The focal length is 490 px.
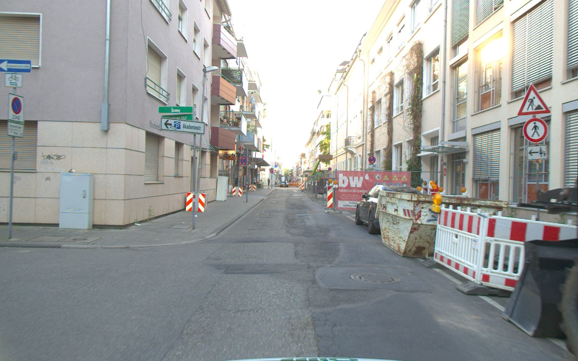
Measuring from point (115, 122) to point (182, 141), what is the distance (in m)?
7.06

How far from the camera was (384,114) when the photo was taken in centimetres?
3693

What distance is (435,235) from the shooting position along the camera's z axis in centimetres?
940

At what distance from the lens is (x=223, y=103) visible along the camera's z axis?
1203 inches

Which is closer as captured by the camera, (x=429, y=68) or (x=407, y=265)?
(x=407, y=265)

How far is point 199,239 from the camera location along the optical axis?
12575mm

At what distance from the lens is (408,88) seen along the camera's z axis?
2961cm

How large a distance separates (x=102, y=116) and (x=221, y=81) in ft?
48.9

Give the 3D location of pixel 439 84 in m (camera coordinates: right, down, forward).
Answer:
(6.91, -4.19, 23.09)

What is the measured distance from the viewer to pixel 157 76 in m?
17.1

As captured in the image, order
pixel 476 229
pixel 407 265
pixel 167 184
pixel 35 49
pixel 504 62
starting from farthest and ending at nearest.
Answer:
pixel 167 184, pixel 504 62, pixel 35 49, pixel 407 265, pixel 476 229

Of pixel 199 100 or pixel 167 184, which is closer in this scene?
pixel 167 184

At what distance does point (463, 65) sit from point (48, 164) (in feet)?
56.6

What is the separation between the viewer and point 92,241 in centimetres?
1131

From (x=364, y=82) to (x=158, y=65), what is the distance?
31029mm

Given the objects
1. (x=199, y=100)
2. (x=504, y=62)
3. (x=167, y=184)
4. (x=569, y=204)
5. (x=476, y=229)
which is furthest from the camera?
(x=199, y=100)

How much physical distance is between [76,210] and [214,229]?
3.82 metres

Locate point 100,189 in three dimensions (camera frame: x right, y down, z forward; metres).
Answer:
(-5.28, 0.30, 13.26)

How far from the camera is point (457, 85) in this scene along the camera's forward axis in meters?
21.4

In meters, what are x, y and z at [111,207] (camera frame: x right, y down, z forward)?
(-4.97, 0.78, 13.28)

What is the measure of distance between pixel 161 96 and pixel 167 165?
2402 millimetres

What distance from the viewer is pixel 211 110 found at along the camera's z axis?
3081cm

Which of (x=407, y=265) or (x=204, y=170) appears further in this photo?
(x=204, y=170)
